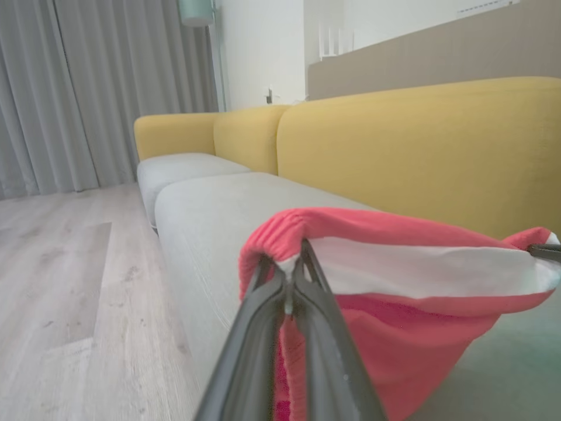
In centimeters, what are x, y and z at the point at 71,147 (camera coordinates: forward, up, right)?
(273.9, 60.1, -199.8)

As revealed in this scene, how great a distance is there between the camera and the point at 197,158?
6.251 ft

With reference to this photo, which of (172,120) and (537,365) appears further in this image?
(172,120)

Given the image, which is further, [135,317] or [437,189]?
[135,317]

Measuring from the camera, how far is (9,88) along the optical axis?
2.50m

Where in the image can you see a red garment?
[408, 327]

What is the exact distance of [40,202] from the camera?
2477 mm

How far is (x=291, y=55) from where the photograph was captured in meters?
1.74

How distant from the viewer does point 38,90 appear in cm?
254.5

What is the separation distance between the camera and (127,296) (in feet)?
3.46

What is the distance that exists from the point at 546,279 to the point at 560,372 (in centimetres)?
9.7

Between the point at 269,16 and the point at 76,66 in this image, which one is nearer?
the point at 269,16

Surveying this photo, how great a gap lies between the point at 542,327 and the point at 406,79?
3.328 feet

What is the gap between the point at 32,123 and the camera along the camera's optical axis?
2.60m

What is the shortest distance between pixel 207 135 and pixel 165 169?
2.919ft

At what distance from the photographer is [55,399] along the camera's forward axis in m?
0.65

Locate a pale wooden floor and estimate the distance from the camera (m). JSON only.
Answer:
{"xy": [18, 280], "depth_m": 1.193}

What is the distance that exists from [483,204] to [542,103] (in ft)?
0.70

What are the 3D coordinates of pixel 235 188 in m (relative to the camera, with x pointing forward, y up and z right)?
(1.023, 0.077, -0.158)
